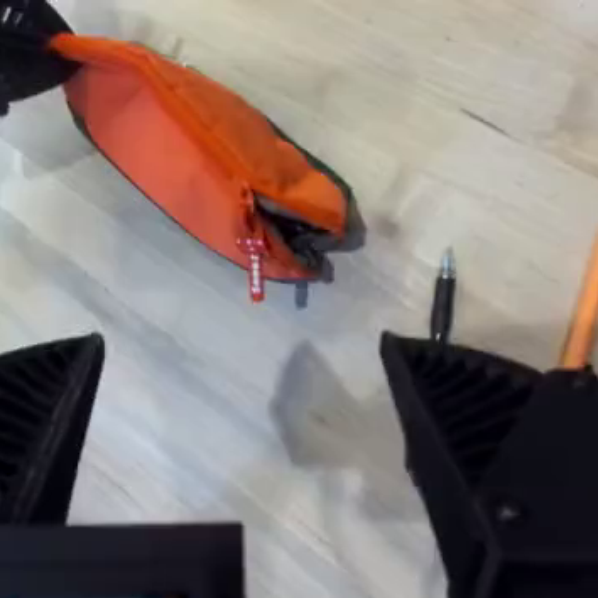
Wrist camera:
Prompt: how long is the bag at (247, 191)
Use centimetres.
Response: Around 20.6 cm.

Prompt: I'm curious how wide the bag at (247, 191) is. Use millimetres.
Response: Around 84 mm.

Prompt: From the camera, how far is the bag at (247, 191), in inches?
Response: Around 12.8 in.

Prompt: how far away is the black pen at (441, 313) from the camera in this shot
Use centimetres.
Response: Around 36.8 cm.

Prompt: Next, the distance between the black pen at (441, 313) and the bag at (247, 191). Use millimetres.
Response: Around 140 mm.

